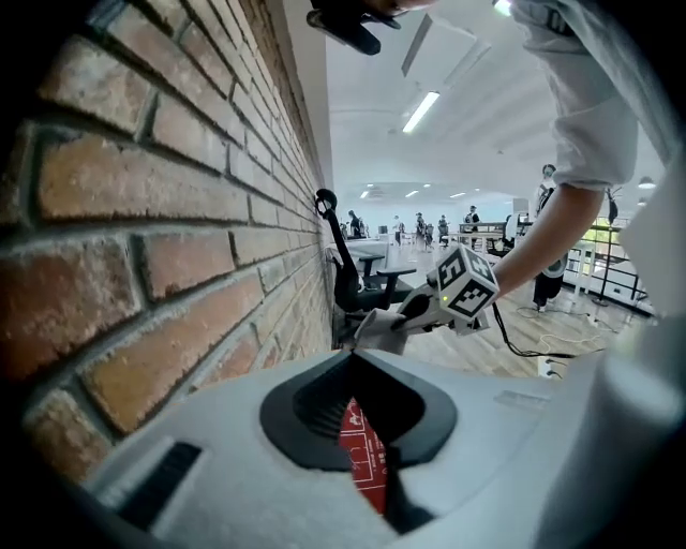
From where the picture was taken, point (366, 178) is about 383.5 cm away.
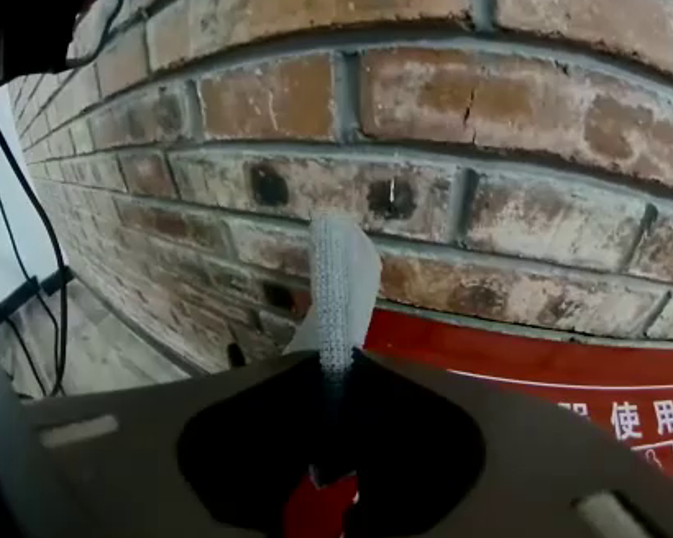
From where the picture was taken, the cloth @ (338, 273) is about 9.9 cm away.
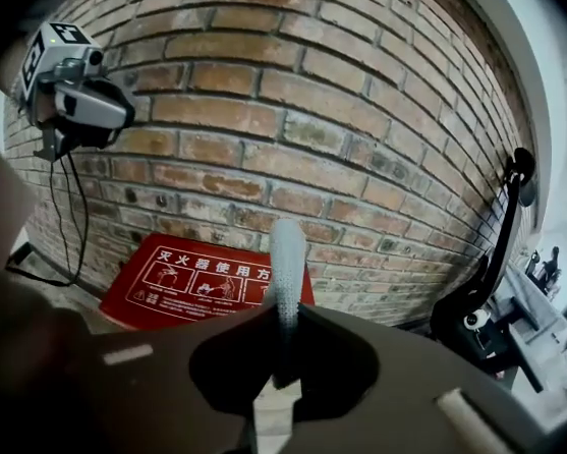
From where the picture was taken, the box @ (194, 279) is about 24.0 cm away.
